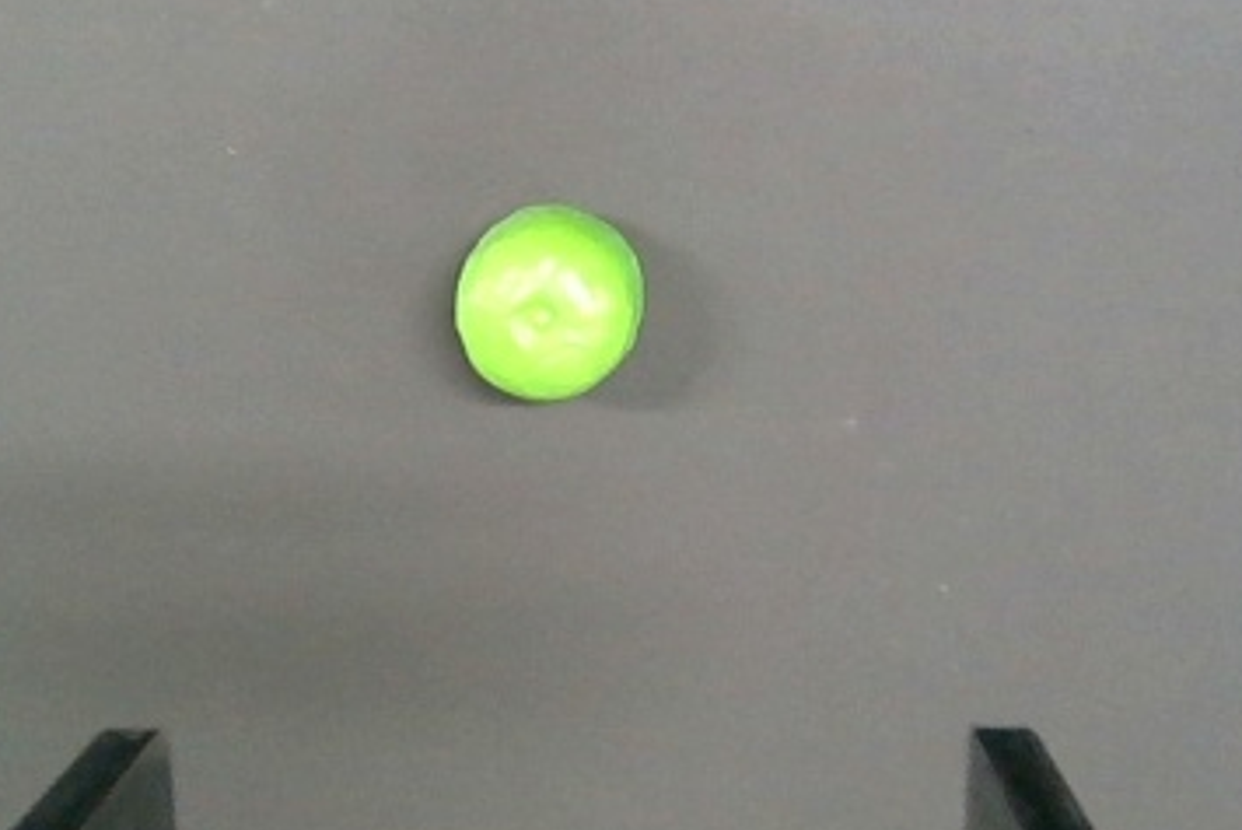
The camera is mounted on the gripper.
**Judging by the image, how wide do you think the apple is?**
3.0 in.

**What's the camera depth reading for the apple?**
20.4 in.

